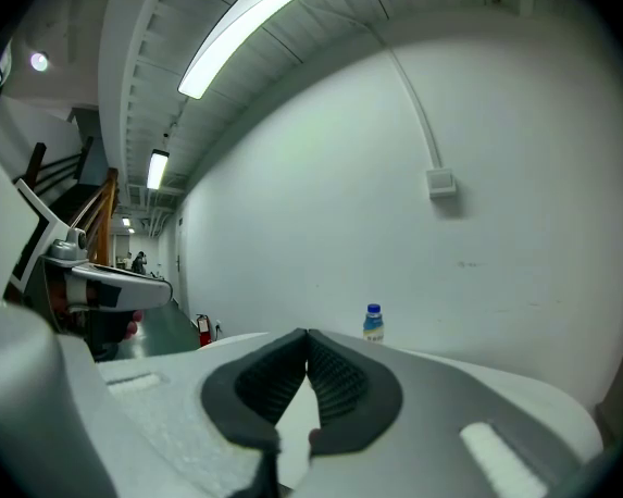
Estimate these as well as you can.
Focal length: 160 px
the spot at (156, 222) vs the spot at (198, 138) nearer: the spot at (198, 138)
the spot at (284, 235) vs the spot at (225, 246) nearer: the spot at (284, 235)
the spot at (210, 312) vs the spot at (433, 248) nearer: the spot at (433, 248)
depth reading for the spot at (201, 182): 2.06 m
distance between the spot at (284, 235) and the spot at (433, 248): 0.73 m
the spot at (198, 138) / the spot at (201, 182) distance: 0.63 m
